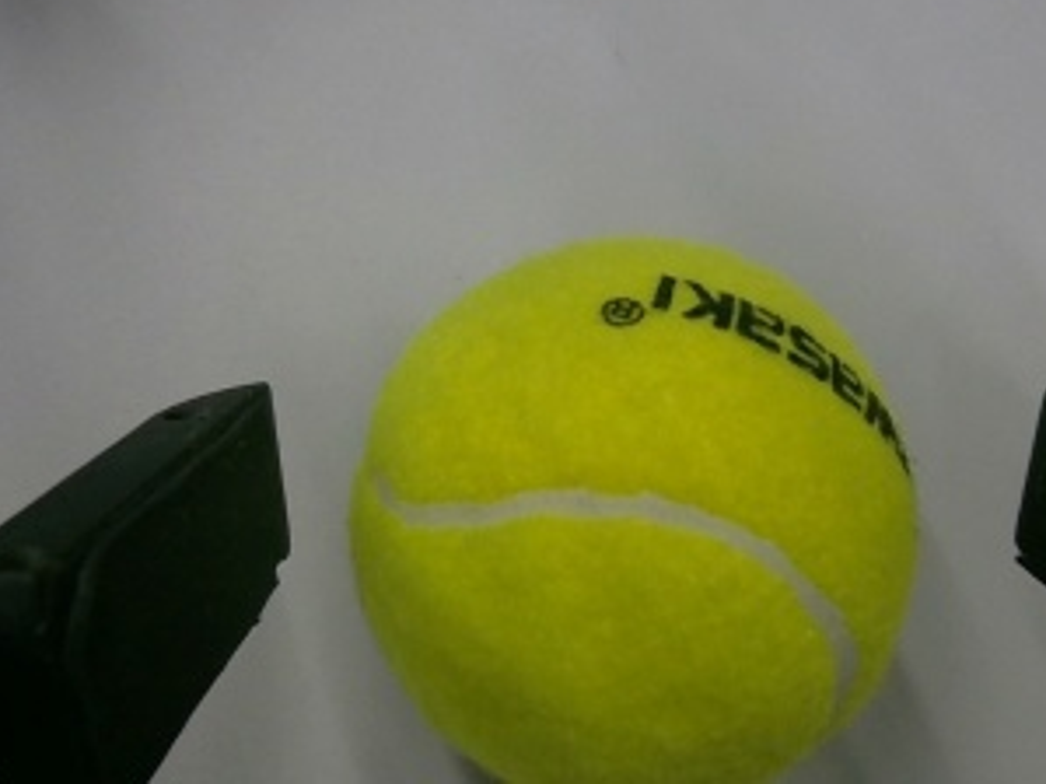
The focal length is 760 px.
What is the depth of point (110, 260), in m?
0.141
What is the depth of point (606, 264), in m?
0.077
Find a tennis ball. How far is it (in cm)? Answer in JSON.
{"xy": [634, 523], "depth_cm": 6.4}
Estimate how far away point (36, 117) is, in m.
0.151
